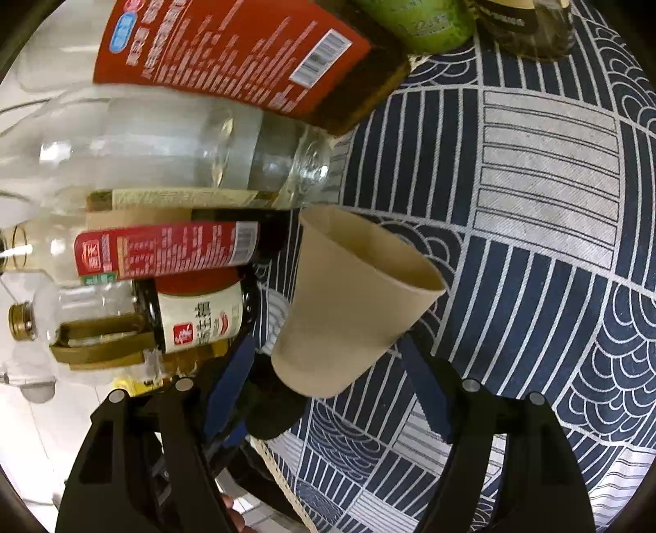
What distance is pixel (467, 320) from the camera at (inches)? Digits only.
4.1
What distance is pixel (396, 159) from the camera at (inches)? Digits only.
4.8
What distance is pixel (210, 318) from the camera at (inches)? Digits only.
7.8
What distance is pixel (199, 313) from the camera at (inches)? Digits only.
7.4
